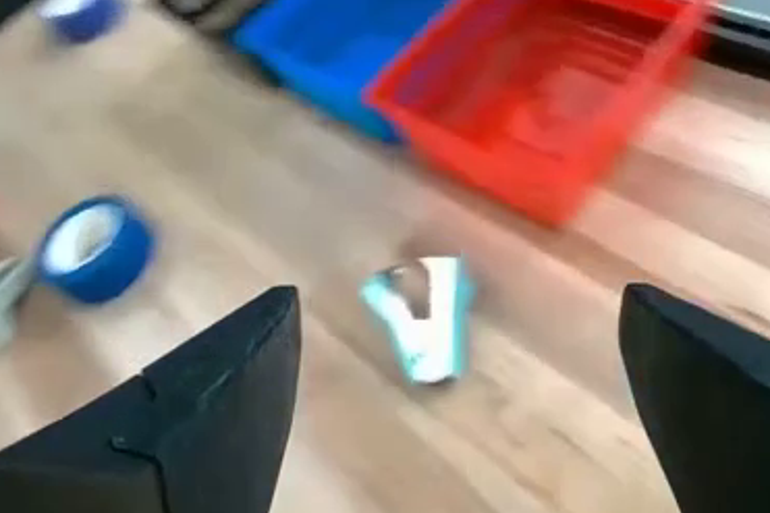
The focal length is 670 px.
What vertical offset, in the gripper frame, lies between the teal remover @ (420, 320) and the gripper's approach axis? (Unit: centimetres) Leave out the unit. Positive means down. +9.8
What is the projected distance from the fingertips to the teal remover @ (420, 320) along the approach direction? (Unit: centimetres) Leave out the unit. 16.2
What lateral offset do the fingertips have to make up to be aligned with the teal remover @ (420, 320)? (Unit: centimetres) Leave out the unit. Positive means right. -0.5
